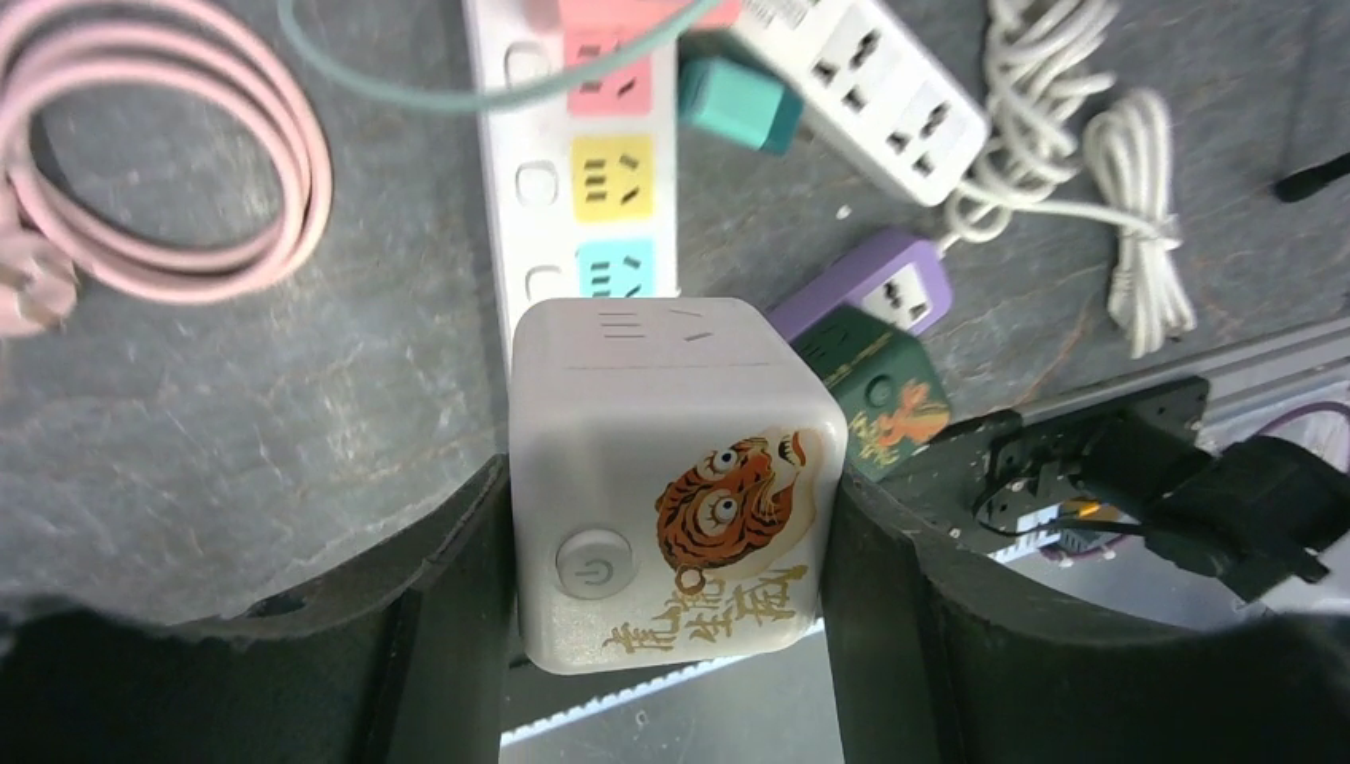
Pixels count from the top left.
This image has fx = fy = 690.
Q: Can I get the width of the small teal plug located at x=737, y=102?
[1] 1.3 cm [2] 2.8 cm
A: [2]
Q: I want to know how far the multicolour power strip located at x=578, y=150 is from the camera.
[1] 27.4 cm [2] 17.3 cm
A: [1]
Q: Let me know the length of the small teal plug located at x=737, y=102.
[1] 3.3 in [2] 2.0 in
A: [2]
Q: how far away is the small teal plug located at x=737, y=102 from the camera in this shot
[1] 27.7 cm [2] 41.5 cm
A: [1]
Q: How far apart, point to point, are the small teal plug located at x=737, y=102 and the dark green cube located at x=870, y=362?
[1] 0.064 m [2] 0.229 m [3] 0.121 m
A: [3]
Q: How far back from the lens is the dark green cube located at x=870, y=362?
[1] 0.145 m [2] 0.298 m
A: [2]
